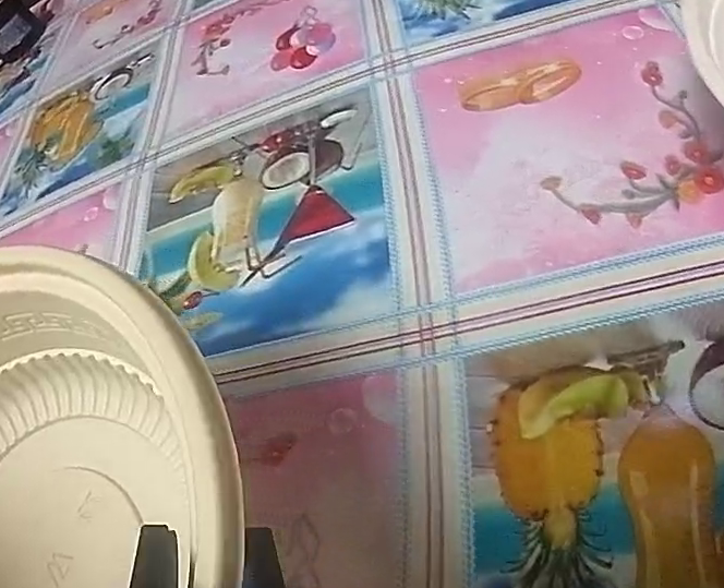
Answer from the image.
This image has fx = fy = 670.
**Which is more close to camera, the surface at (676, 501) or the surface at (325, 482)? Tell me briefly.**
Going with the surface at (676, 501).

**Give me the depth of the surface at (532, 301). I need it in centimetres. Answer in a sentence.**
The surface at (532, 301) sits about 21.7cm away.

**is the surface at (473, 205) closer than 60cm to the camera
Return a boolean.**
true

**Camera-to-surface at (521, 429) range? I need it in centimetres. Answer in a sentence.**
The camera is 19.4cm from the surface at (521, 429).

